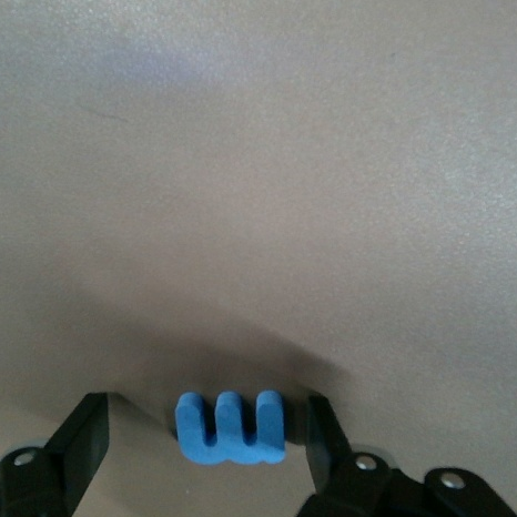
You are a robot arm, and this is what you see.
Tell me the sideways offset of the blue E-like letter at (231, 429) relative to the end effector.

right: 0.9 centimetres

